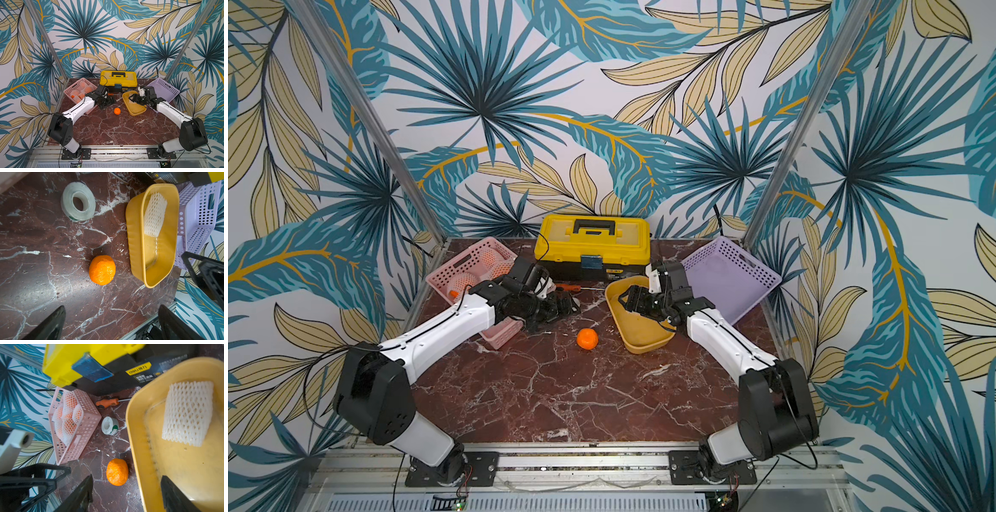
Along the camera's viewing axis, the netted oranges located at (69, 419) is 41.6 cm out.
Horizontally, the netted oranges located at (69, 419) is offset from the gripper to the left.
